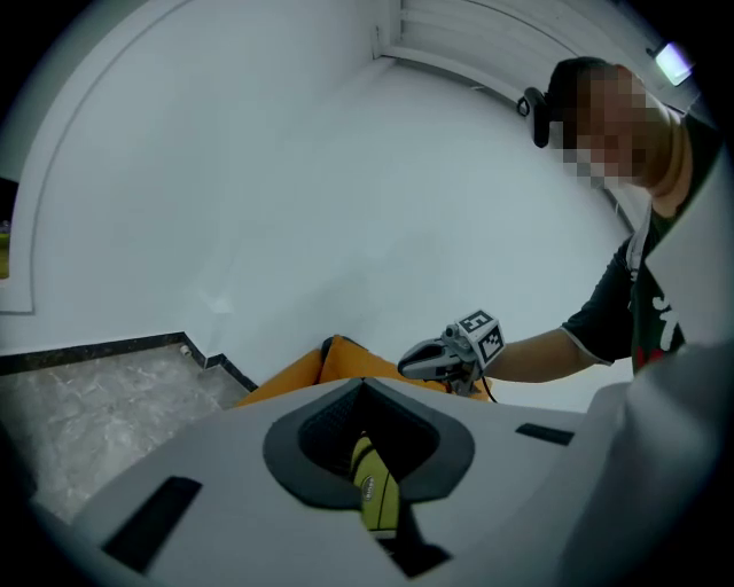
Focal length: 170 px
The distance between the camera and pixel [453, 373] comes out to 27.1 cm.
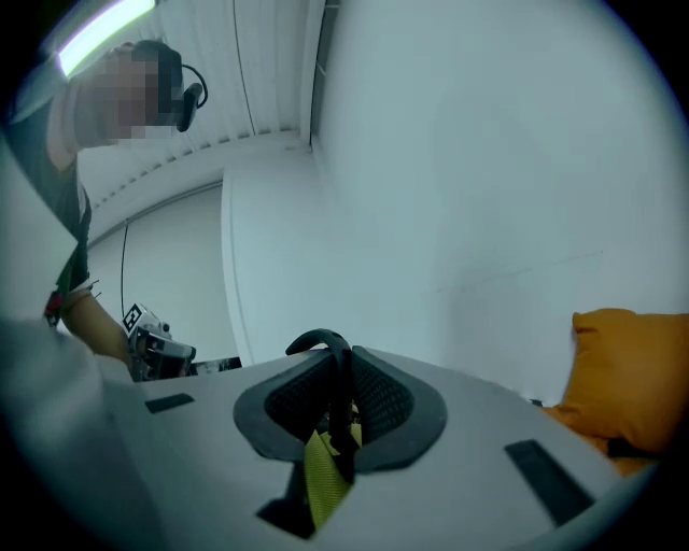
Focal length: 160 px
The distance between the camera and pixel [263, 220] comes out to 131.7 cm.
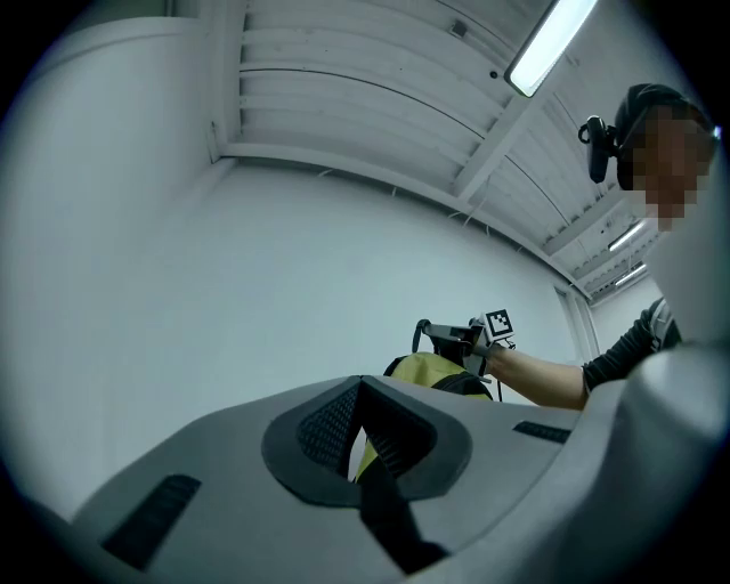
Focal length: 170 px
The distance between the camera and pixel [205, 321] comes out to 56.4 cm.
